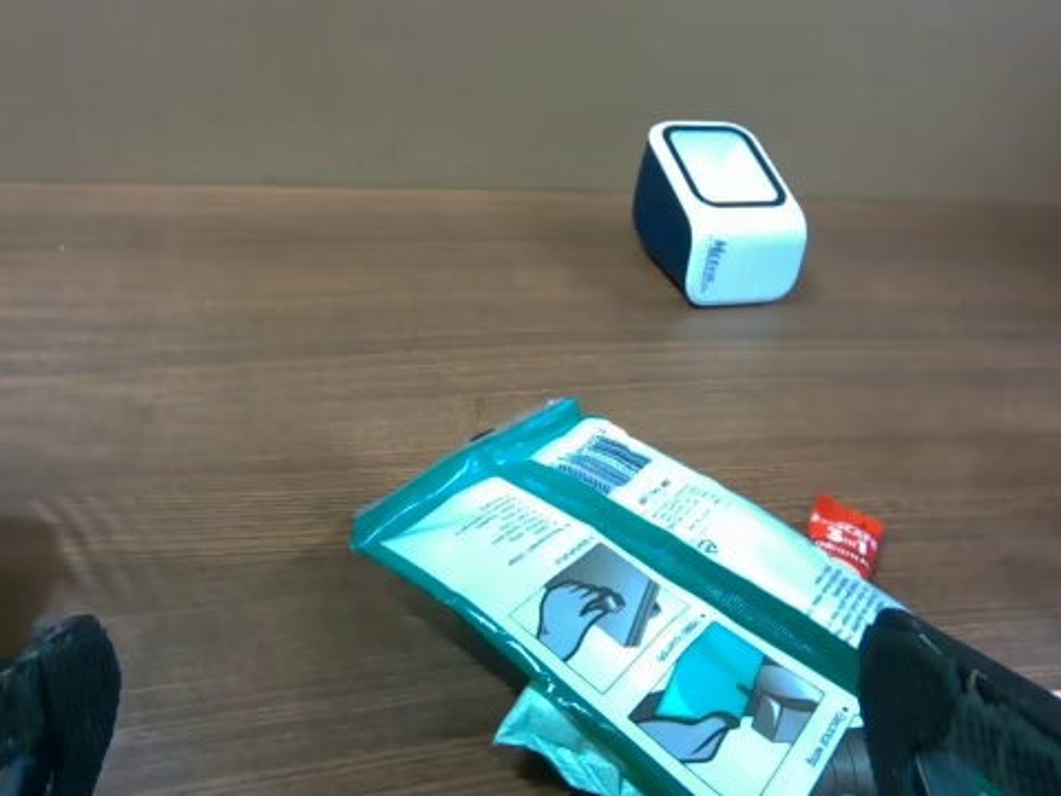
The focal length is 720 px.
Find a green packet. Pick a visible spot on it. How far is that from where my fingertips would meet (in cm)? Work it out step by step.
Where the fingertips would meet: at (484, 653), depth ~ 9.5 cm
Green packet: at (697, 677), depth ~ 22.0 cm
Forward = object depth - fingertip depth = 22.0 - 9.5 = 12.5 cm
Right of the fingertips ~ 6.4 cm
Down from the fingertips ~ 5.2 cm
Distance = sqrt(forward**2 + right**2 + down**2) = sqrt(12.5**2 + 6.4**2 + 5.2**2) = 15.0 cm
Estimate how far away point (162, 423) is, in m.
0.355
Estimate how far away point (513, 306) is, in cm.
47.1
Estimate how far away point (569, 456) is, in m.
0.313
